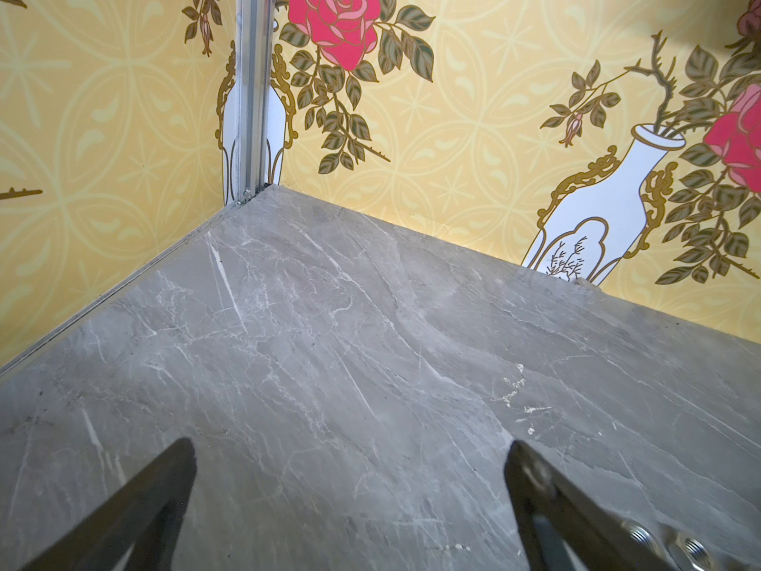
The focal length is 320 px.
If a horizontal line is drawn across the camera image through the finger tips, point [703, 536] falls below it.
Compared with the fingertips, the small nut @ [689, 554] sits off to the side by 0.22 metres to the right.
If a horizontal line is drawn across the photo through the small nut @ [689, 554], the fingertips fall above it.
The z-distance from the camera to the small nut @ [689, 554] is 0.21 metres.
